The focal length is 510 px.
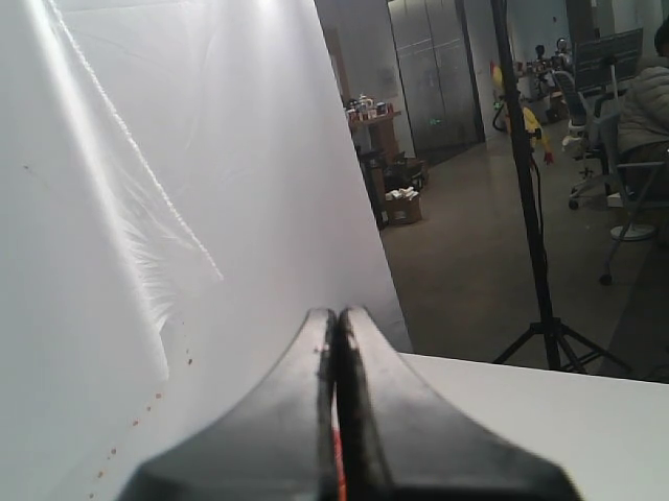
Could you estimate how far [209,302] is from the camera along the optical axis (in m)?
0.805

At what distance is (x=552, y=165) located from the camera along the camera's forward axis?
5831mm

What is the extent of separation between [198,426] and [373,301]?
0.460 metres

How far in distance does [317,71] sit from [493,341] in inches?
77.49

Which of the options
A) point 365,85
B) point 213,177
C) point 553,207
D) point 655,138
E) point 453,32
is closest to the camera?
point 213,177

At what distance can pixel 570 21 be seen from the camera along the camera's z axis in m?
5.179

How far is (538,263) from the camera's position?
5.185 ft

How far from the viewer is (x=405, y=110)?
5.653 metres

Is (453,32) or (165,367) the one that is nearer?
(165,367)

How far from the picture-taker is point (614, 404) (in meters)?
0.664

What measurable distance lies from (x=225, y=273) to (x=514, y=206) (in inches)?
173.35

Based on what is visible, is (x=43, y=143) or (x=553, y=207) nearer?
(x=43, y=143)

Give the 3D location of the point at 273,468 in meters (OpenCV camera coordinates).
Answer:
(-0.007, 0.028, 0.060)

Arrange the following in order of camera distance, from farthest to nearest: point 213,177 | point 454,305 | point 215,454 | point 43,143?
1. point 454,305
2. point 213,177
3. point 43,143
4. point 215,454

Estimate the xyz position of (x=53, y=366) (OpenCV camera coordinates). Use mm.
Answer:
(-321, 161, 599)

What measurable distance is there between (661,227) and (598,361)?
5.912ft

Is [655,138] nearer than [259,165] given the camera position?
No

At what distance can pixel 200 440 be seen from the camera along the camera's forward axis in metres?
0.067

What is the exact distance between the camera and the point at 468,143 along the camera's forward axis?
638.6 centimetres

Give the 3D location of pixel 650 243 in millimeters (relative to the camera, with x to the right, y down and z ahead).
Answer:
(2040, 105, 3333)

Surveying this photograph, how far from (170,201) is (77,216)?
146 millimetres

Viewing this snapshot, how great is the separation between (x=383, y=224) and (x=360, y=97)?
4.173 ft

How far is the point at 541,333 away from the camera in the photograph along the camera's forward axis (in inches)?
64.09
